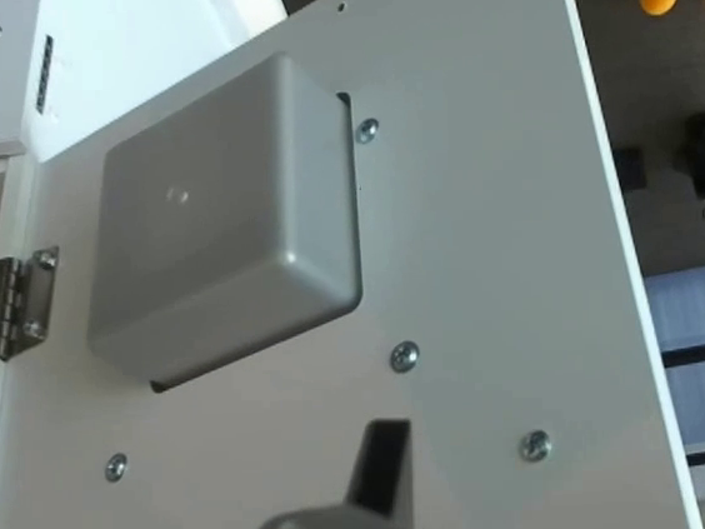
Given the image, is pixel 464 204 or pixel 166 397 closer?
pixel 464 204

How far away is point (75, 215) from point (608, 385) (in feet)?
0.833

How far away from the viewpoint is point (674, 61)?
79.17 inches

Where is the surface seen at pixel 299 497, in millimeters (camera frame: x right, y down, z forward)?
(-15, 65, 258)

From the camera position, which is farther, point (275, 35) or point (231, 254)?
point (275, 35)

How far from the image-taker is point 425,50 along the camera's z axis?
0.309 metres

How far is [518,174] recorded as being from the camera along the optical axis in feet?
0.855

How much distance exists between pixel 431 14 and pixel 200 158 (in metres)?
0.091

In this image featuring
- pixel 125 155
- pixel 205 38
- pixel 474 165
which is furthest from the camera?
pixel 205 38

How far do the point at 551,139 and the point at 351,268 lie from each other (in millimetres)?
71

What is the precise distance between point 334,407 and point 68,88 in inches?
10.90

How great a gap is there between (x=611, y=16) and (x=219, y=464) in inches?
71.37

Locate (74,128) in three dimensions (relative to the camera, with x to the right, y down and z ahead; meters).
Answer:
(-0.132, -0.065, 0.473)

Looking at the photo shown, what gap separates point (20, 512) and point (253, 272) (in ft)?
0.448

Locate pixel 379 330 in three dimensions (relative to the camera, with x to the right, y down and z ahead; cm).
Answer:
(0.8, 1.9, 26.7)

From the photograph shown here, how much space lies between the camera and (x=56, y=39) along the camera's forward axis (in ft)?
1.556

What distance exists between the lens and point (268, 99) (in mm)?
294

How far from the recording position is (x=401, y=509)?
0.462 ft

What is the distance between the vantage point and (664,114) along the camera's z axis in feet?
7.079

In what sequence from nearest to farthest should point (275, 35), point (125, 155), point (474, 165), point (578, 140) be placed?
1. point (578, 140)
2. point (474, 165)
3. point (125, 155)
4. point (275, 35)

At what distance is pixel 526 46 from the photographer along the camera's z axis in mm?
281

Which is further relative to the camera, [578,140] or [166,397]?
[166,397]

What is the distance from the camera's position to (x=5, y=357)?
37.5 cm
